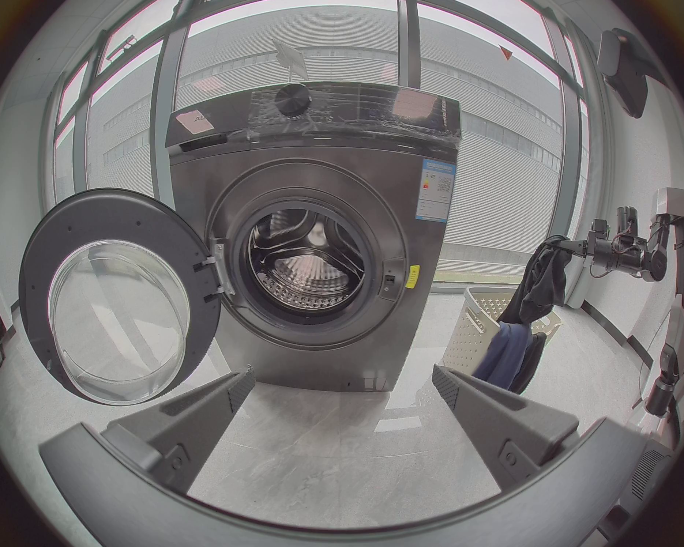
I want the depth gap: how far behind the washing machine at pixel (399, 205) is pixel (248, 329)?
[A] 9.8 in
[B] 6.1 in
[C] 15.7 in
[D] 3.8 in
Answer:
B
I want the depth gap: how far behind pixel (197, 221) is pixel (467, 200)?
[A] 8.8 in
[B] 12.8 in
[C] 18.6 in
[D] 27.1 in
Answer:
D
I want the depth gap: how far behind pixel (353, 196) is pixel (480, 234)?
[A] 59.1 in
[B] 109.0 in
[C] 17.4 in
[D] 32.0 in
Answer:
D
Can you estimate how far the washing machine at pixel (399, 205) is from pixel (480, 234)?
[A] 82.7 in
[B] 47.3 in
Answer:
B
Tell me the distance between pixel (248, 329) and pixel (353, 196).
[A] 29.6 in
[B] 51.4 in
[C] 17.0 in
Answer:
C
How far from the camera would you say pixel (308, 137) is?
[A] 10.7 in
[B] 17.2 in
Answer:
A
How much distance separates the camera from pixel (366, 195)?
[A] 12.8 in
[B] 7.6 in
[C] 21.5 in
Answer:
A
